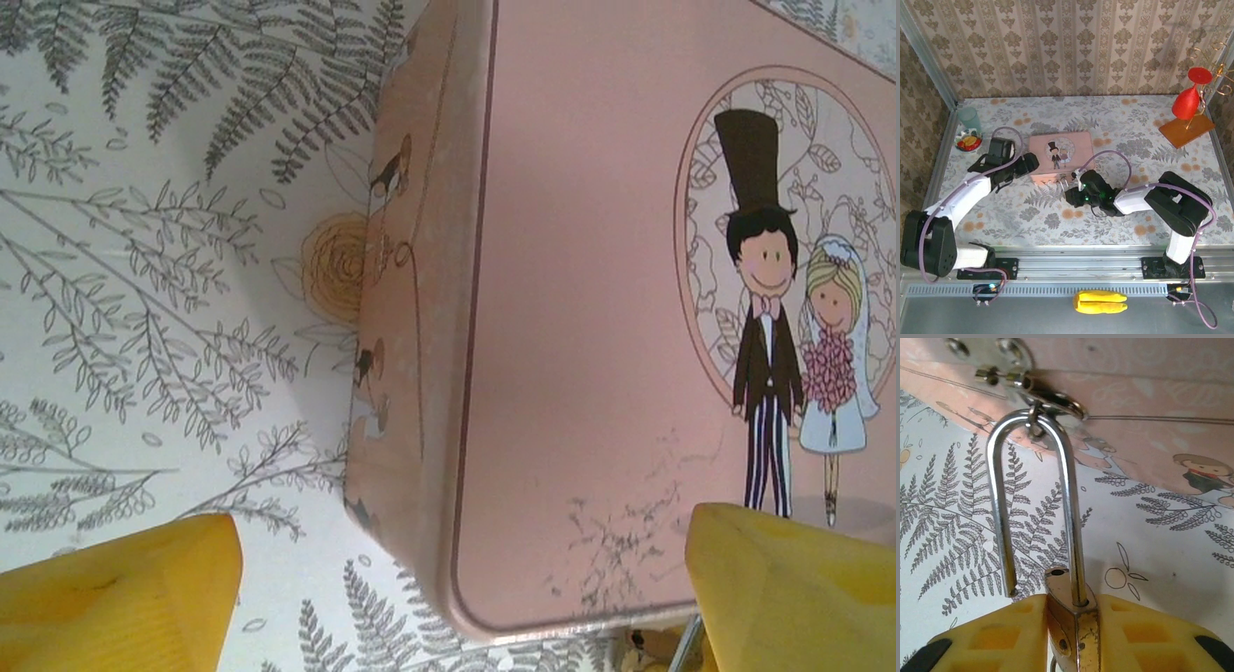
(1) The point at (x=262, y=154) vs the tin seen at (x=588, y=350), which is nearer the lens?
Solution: The tin seen at (x=588, y=350).
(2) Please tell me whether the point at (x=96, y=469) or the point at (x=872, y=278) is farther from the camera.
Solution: The point at (x=872, y=278).
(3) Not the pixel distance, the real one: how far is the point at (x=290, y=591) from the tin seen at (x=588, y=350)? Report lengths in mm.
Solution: 126 mm.
